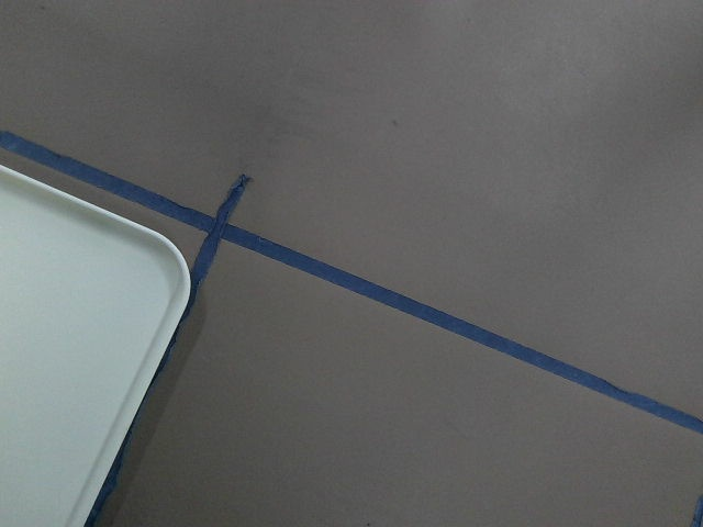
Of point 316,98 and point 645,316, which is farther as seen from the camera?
point 645,316

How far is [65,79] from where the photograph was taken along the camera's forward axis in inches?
11.87

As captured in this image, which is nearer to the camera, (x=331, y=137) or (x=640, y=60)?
(x=331, y=137)

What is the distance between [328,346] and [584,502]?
215mm

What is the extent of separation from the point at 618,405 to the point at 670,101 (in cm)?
23.2

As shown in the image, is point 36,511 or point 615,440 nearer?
point 36,511

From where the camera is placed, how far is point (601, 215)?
37.0 cm

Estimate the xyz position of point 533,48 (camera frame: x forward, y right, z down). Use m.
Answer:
(0.364, 0.129, -0.156)

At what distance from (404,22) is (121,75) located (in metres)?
0.186

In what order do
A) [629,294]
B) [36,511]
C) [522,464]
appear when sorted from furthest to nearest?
[629,294], [522,464], [36,511]

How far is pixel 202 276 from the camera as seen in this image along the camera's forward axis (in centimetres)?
31.3

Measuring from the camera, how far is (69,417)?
0.959 ft

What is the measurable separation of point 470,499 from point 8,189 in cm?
34.4

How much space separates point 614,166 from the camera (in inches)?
14.73

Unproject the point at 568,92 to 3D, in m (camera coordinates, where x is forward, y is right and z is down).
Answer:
(0.369, 0.156, -0.126)

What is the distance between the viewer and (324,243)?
0.329 meters

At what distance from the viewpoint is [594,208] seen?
369 mm

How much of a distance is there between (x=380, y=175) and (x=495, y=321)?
0.417ft

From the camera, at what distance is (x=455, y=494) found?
33.9 centimetres

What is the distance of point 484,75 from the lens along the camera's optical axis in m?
0.356

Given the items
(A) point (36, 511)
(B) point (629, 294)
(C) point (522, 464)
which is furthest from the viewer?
(B) point (629, 294)

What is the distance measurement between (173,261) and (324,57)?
6.42 inches

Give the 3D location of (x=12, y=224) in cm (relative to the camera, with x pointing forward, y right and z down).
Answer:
(29.1, -19.4, -2.4)
